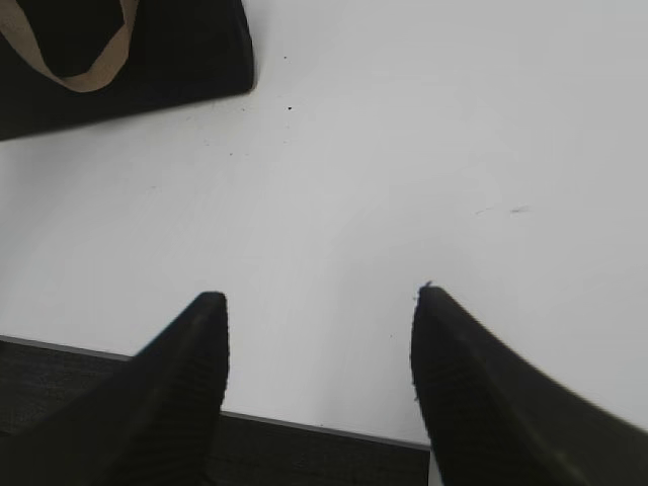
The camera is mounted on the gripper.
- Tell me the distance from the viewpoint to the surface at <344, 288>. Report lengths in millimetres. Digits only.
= 354
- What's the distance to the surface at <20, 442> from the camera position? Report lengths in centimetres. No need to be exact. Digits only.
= 6
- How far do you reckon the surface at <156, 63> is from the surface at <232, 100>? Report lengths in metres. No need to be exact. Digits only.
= 0.07
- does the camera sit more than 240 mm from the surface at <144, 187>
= yes
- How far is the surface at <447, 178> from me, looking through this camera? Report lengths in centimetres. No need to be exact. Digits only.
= 40
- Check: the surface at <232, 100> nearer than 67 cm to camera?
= yes
